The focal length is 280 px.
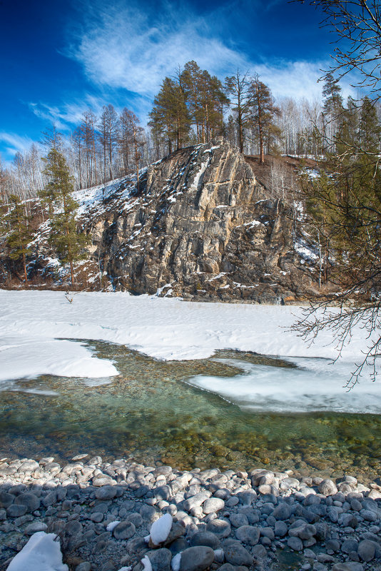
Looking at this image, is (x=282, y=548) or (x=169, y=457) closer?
(x=282, y=548)

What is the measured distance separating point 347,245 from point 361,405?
13.7 ft

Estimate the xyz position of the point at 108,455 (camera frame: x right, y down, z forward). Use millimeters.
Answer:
(-1400, 2903, 4883)

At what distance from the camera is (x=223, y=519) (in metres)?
3.35

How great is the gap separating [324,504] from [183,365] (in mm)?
7161

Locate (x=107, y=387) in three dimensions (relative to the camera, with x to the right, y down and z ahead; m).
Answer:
(-2.41, 2.94, 8.25)

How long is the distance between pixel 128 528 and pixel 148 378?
19.7 feet

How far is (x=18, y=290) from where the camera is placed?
28.8 meters

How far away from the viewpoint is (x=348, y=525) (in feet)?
10.7

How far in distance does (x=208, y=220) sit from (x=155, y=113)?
19894 millimetres

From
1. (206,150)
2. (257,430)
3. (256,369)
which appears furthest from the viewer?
(206,150)

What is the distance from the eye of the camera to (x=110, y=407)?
689 cm

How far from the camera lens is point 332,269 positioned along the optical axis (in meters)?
5.22

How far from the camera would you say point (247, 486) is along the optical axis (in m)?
4.04

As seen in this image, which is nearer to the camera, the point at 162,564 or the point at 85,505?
the point at 162,564

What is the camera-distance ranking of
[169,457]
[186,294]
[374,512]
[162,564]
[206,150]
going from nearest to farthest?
[162,564] → [374,512] → [169,457] → [186,294] → [206,150]

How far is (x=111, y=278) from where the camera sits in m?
30.6

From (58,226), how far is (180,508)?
3076 cm

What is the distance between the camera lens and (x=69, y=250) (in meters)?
29.3

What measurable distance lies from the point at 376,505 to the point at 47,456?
4865mm

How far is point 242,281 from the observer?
85.3ft

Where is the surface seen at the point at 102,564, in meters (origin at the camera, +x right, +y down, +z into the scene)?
(-0.85, 2.70, 2.75)

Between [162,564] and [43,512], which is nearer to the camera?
[162,564]
